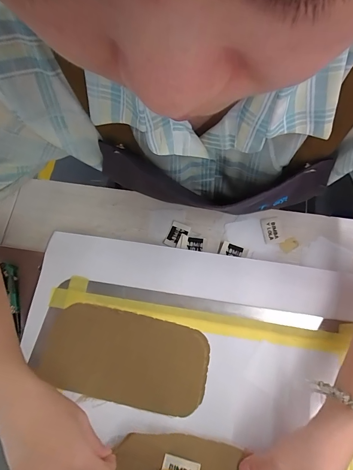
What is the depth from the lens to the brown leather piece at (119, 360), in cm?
36.1
